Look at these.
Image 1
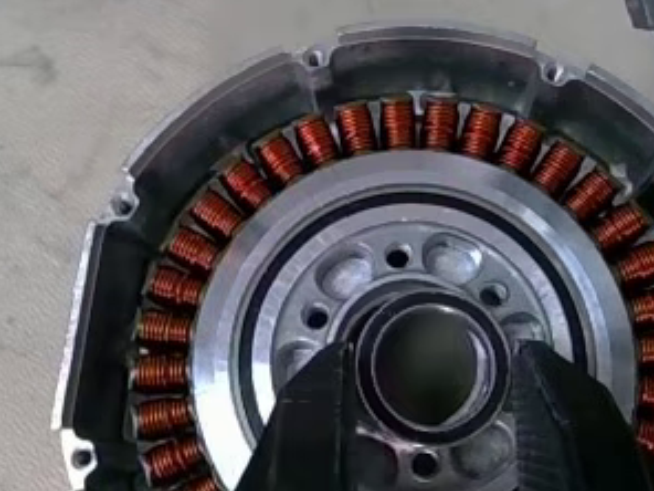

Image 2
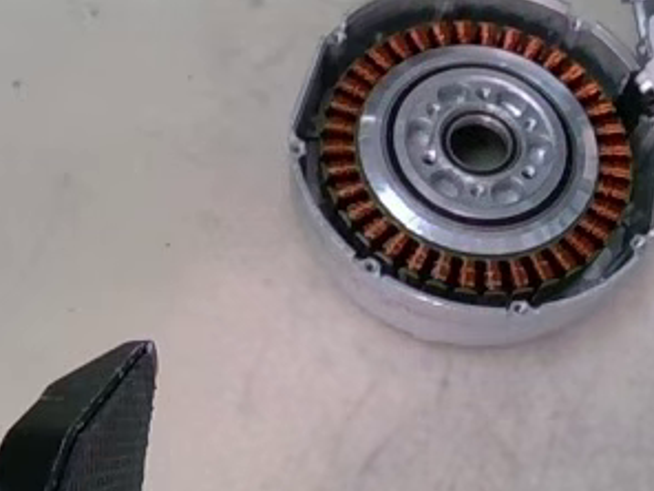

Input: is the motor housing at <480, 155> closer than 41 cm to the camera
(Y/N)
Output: Y.
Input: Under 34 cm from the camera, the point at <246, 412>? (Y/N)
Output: Y.
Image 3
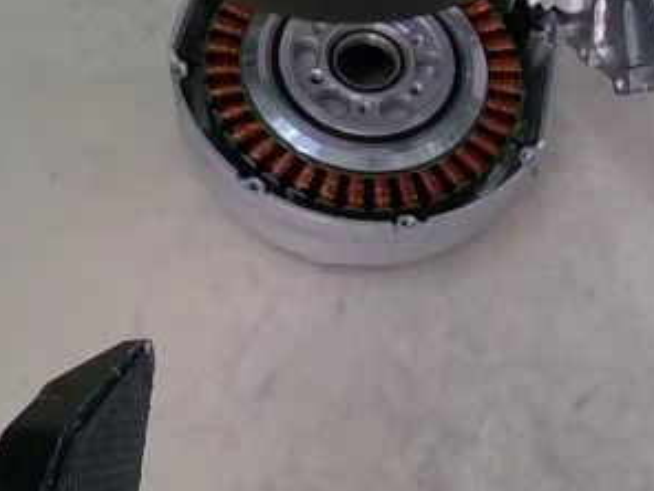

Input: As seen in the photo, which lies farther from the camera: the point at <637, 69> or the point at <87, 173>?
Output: The point at <87, 173>.
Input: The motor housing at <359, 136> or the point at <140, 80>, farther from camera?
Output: The point at <140, 80>.
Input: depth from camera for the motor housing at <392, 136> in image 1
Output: Approx. 12.6 cm.
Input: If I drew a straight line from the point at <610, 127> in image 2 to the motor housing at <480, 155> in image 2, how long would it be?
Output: Approx. 3.5 cm.
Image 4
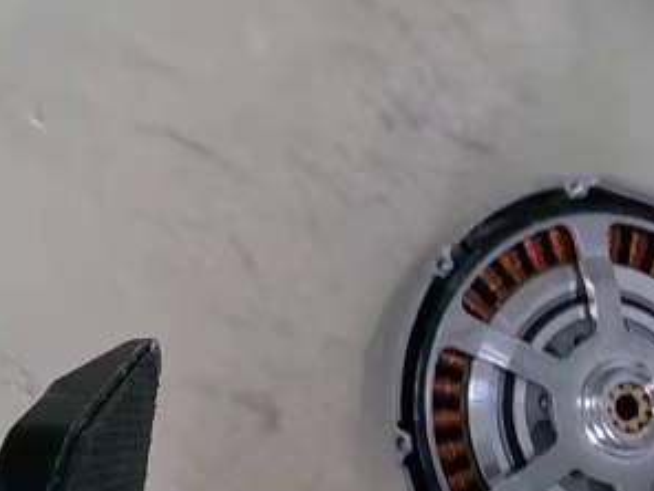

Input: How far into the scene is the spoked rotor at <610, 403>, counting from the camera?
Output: Approx. 16.5 cm.
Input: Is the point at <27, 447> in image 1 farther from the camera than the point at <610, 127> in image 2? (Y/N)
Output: N.
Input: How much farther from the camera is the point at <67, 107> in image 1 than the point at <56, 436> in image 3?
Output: 8.2 cm.
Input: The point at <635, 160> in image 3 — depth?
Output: Approx. 23.0 cm.
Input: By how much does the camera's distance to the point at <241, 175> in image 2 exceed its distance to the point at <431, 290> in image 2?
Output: Approx. 3.6 cm.
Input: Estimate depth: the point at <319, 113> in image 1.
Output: Approx. 12.9 cm.
